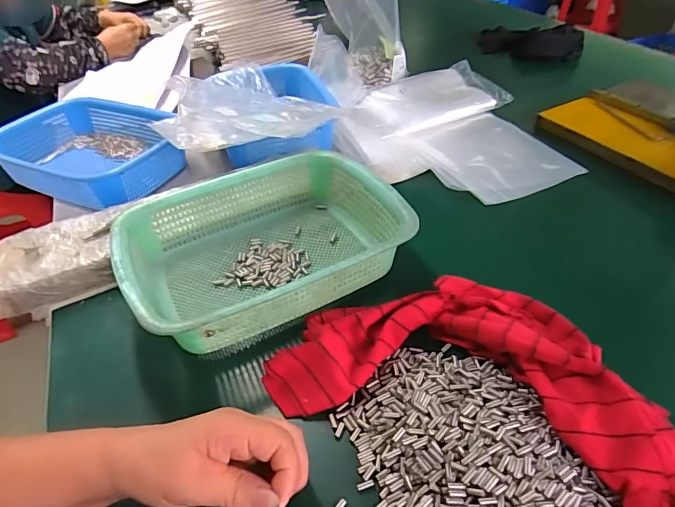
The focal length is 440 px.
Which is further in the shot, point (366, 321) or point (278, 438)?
point (366, 321)

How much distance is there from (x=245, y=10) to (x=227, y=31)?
0.093 meters

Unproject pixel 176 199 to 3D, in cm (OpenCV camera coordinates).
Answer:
(-19.3, -6.5, 53.2)

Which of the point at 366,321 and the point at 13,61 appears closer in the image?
the point at 366,321

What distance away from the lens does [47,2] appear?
1.226 metres

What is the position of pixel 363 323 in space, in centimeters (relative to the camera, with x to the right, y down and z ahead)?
(2.5, 6.8, 43.0)

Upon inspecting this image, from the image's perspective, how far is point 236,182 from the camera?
0.559m

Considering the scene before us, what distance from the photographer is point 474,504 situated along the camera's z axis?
1.043 feet

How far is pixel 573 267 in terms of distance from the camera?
26.97 inches

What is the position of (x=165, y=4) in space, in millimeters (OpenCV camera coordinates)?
(-579, -835, 1487)

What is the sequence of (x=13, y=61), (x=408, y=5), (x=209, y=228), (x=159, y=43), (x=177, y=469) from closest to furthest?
1. (x=177, y=469)
2. (x=209, y=228)
3. (x=13, y=61)
4. (x=159, y=43)
5. (x=408, y=5)

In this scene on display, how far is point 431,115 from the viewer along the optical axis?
0.782 m

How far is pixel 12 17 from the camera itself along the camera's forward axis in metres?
1.139

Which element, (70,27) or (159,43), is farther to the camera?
(70,27)

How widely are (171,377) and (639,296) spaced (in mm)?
644

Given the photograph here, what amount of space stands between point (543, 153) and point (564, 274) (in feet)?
0.634

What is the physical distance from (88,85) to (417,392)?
1085 millimetres

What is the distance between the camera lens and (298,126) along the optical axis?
0.638 meters

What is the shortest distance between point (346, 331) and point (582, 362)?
0.666ft

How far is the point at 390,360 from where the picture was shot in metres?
0.429

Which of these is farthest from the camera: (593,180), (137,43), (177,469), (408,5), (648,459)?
(408,5)

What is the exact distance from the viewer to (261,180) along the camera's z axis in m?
0.574

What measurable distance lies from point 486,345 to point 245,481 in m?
0.238
